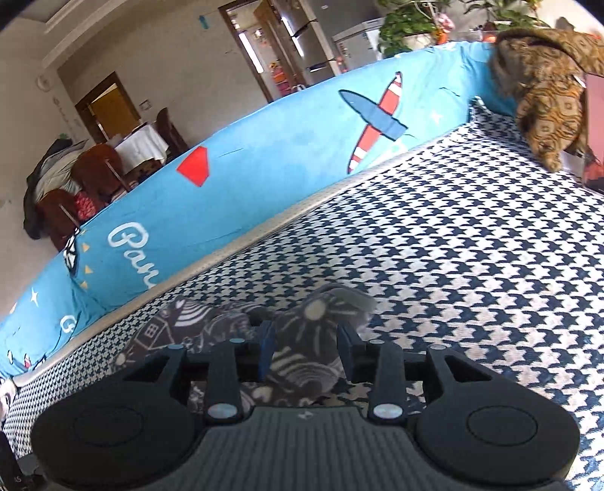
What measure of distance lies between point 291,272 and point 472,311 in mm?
209

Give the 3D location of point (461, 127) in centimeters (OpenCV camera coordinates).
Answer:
(29.0, -25.0, 41.9)

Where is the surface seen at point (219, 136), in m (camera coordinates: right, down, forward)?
(-0.137, -0.203, 0.409)

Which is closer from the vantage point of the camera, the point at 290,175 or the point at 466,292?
the point at 466,292

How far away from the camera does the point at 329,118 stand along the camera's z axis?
40.7cm

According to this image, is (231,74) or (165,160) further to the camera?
(231,74)

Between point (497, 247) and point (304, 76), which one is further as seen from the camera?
point (304, 76)

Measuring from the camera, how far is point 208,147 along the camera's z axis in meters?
0.41

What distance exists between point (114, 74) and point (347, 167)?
14.223 feet

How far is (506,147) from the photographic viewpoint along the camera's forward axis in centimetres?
33.2

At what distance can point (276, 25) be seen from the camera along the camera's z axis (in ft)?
9.92

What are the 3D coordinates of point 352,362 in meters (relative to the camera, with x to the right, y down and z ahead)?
(0.017, 0.034, 0.092)

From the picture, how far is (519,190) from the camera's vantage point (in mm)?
262

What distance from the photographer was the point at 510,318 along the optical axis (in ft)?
0.59

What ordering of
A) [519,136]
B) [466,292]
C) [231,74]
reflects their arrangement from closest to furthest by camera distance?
[466,292]
[519,136]
[231,74]

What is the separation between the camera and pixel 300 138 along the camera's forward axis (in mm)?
412

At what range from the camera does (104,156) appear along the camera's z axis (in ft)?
4.11

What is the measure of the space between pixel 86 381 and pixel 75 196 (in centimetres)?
155.8

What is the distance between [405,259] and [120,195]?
70.69 inches

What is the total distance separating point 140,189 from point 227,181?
0.529 ft

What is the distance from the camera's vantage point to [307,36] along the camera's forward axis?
1682 mm

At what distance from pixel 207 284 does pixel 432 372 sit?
0.37m

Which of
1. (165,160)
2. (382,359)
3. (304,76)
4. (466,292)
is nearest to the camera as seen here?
(382,359)
